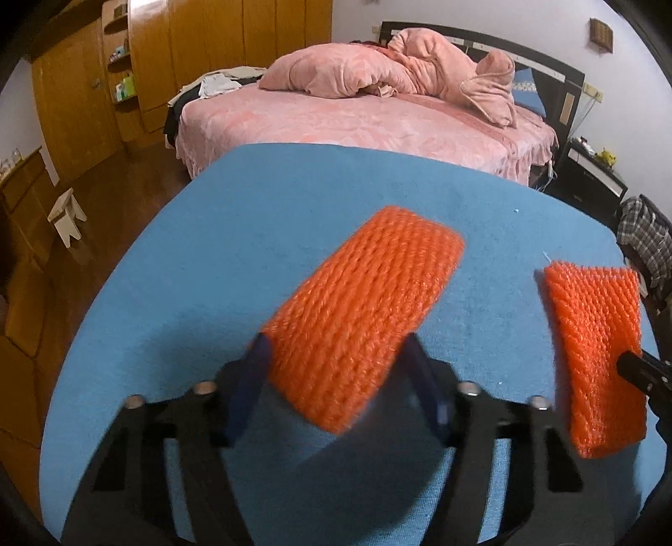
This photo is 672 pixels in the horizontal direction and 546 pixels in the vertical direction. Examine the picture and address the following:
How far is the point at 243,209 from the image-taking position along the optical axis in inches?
8.12

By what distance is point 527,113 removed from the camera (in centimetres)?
104.6

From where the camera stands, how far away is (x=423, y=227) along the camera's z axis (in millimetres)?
161

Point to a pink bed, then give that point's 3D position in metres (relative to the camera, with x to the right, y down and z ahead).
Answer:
(357, 122), at (0.043, -0.335, 0.493)

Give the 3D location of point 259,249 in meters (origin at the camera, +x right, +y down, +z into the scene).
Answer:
(-0.055, -0.019, 0.175)

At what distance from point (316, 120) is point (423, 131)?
0.798 feet

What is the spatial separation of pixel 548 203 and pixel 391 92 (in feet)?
2.527

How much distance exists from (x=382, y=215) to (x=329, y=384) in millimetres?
118

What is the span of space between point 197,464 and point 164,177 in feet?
6.449

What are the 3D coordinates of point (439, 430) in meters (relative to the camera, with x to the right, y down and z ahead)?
(0.030, 0.046, 0.063)

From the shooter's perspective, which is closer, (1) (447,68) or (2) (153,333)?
(2) (153,333)

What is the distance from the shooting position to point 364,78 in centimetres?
61.3

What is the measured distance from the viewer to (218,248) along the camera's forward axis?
0.175 meters

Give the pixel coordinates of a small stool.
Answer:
(67,214)

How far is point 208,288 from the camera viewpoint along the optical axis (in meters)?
0.152

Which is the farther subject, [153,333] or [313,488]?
[153,333]

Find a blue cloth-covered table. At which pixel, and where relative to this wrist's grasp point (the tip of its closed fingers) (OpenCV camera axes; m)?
(235, 235), offset (-0.077, -0.065, 0.053)

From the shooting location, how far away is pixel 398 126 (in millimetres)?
503

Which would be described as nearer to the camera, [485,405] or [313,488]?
[485,405]

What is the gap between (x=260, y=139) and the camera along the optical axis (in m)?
0.445
